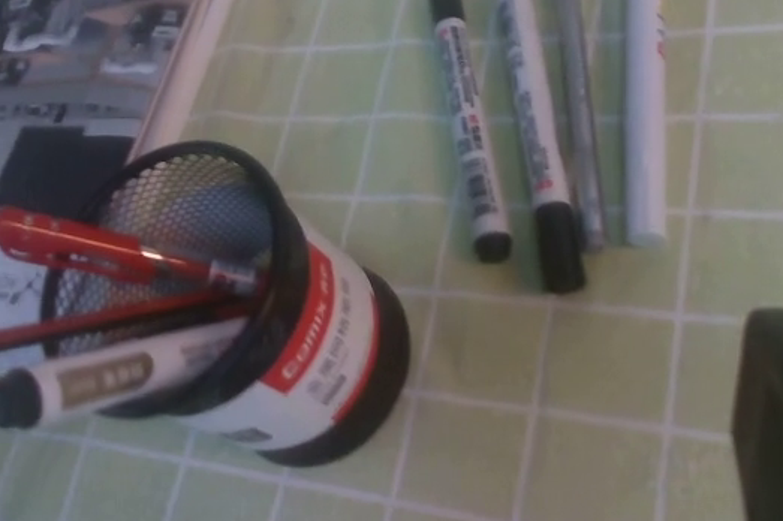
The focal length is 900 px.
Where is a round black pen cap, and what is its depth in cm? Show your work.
Position in the image: (557, 232)
Endpoints: (552, 202), (566, 292)
Size in the image = sqrt((566 - 552)^2 + (292 - 202)^2) = 91 px
Real size: about 3.5 cm
Depth = focal length * real size / size in the image = 900 * 3.5 / 91 = 34.6 cm
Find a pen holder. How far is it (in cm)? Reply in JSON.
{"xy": [304, 384], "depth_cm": 29.4}
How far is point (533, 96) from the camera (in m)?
0.36
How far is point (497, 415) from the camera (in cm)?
32.6
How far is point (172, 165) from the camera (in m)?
0.31
